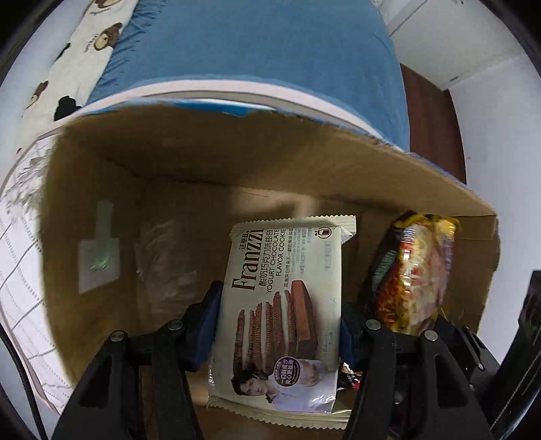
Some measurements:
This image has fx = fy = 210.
Ranking the point at (292, 302) and the point at (178, 344) by distance from the camera, which comes out farther?
Answer: point at (292, 302)
I want the one farther from the camera, the point at (241, 248) or the point at (160, 367).
Answer: point at (241, 248)
I'd like to know which is nearer the camera: the point at (318, 302) or the point at (151, 187).
Answer: point at (318, 302)
